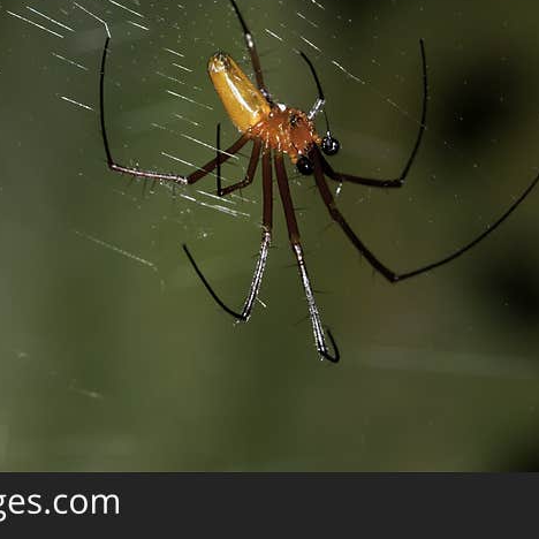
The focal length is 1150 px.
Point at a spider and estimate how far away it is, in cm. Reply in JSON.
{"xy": [268, 156], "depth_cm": 5.0}
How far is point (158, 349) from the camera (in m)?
0.045
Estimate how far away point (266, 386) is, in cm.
4.6
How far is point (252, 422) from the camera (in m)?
0.045
